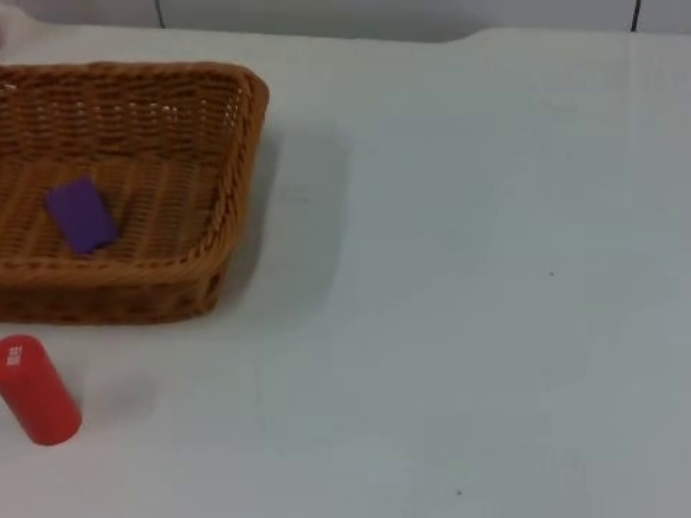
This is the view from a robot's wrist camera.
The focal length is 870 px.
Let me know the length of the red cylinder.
about 6.3 cm
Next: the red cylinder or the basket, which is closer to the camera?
the red cylinder
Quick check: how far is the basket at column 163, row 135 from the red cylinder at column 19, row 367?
about 24.2 cm
